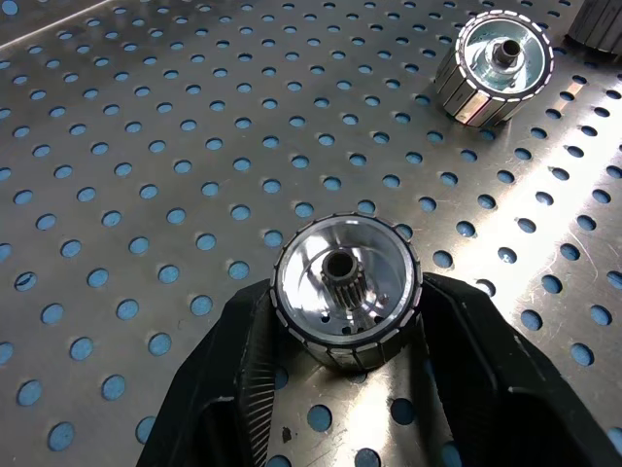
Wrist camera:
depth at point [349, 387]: 10cm.
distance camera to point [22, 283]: 12cm.
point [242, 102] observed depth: 16cm.
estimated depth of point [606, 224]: 13cm.
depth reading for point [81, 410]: 10cm.
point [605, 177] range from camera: 14cm.
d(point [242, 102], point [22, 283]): 10cm.
